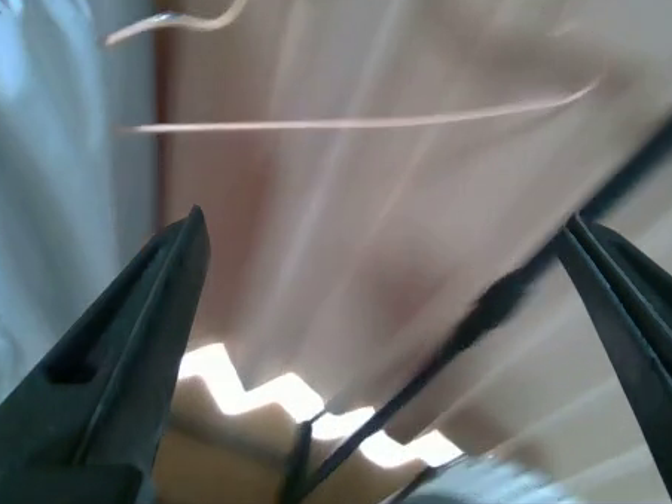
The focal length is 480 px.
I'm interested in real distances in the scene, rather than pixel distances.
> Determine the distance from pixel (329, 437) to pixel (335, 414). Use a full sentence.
The distance separating pixel (329, 437) and pixel (335, 414) is roughly 5.4 cm.
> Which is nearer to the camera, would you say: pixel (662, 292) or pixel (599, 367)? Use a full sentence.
Depth-wise, of pixel (662, 292) and pixel (599, 367), the nearer is pixel (662, 292).
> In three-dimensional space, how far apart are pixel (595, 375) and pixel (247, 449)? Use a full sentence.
A string stretched from pixel (595, 375) to pixel (247, 449) would measure 64.9 cm.
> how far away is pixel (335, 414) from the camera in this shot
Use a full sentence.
Along the camera's viewing axis, pixel (335, 414) is 105.7 cm out.
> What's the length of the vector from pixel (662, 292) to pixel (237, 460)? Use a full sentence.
Between pixel (662, 292) and pixel (237, 460), the distance is 95.8 cm.
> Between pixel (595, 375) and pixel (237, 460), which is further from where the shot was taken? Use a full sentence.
Of the two, pixel (237, 460) and pixel (595, 375), the farther is pixel (237, 460).
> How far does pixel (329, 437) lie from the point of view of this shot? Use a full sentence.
The estimated depth of pixel (329, 437) from the camera is 102.1 cm.
